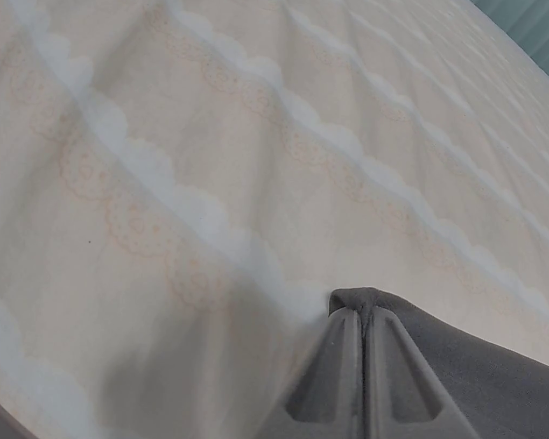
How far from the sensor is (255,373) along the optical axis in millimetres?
91

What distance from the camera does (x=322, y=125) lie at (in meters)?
0.14

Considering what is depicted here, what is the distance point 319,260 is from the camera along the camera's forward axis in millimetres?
113

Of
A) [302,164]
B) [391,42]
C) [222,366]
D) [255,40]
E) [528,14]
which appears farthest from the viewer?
[528,14]

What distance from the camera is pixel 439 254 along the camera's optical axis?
5.09 inches

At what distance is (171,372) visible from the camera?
0.09m

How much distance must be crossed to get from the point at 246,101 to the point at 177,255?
7.9 cm

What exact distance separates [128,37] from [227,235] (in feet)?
0.38

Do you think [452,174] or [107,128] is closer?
[107,128]

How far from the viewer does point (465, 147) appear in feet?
0.59

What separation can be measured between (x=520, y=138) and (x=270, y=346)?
334 millimetres

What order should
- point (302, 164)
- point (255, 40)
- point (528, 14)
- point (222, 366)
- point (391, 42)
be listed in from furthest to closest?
point (528, 14) > point (391, 42) > point (255, 40) > point (302, 164) > point (222, 366)

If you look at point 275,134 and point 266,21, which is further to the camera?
point 266,21

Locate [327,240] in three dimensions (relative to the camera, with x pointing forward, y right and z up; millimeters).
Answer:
(117, 22, -9)

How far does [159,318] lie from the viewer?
0.09 meters

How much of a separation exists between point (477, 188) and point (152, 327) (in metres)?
0.20

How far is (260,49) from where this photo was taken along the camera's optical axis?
0.489 ft

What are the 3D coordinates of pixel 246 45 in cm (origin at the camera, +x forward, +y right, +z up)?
(14.8, -2.2, 9.9)

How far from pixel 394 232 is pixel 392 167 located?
40mm

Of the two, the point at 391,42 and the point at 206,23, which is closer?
the point at 206,23

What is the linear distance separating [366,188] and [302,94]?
2.52 inches

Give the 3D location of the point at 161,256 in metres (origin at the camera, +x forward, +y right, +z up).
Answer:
(0.098, -0.039, -0.013)

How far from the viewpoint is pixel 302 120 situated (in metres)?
0.14
